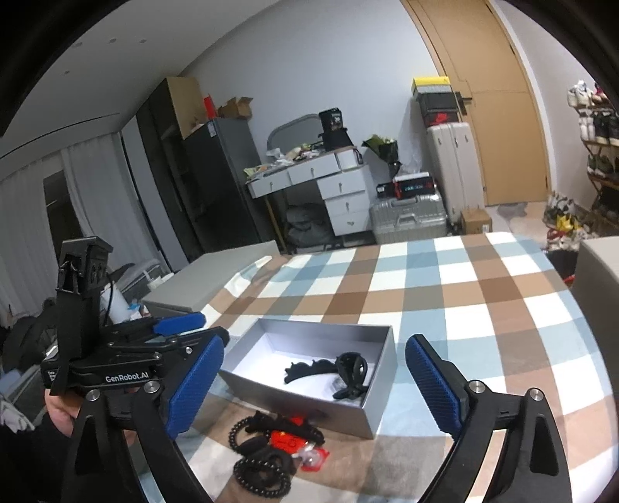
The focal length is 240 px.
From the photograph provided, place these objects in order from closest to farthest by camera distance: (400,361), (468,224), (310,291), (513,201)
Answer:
(400,361)
(310,291)
(468,224)
(513,201)

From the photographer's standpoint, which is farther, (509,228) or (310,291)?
(509,228)

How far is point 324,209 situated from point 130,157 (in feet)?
9.07

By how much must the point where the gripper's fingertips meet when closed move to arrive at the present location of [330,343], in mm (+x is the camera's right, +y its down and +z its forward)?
(17, 52, 144)

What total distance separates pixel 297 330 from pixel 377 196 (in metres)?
1.41

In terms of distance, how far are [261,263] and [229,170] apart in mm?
1571

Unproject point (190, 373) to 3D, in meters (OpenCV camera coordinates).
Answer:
(-0.047, 0.040, 0.075)

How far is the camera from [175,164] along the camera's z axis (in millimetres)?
2122

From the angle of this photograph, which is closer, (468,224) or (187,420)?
(187,420)

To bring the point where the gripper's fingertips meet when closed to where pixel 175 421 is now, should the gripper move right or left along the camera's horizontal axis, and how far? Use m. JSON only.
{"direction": "left", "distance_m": 0.048}

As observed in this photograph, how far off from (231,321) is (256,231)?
171.5 cm

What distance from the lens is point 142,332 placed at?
0.609ft

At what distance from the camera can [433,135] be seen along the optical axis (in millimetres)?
1211

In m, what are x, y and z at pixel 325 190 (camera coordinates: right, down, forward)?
(0.075, -0.580, 1.706)

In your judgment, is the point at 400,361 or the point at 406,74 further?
the point at 406,74

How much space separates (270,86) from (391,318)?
94.79 inches

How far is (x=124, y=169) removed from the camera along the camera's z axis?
2.31 m

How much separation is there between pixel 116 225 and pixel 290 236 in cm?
253.0

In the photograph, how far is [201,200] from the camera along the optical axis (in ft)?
7.36

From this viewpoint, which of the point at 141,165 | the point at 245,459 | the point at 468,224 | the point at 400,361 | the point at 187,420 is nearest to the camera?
the point at 187,420

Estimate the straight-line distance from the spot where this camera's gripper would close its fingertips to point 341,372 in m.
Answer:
0.11

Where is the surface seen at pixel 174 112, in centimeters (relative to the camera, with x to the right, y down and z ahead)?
(-148.4, -163.6, 177.3)

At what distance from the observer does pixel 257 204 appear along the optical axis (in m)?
2.09

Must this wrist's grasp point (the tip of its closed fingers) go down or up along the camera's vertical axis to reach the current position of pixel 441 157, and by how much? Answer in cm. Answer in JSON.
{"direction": "up", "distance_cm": 74.4}

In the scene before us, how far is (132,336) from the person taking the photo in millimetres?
174

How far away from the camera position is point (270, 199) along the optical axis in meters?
2.09

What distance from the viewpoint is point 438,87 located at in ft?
3.57
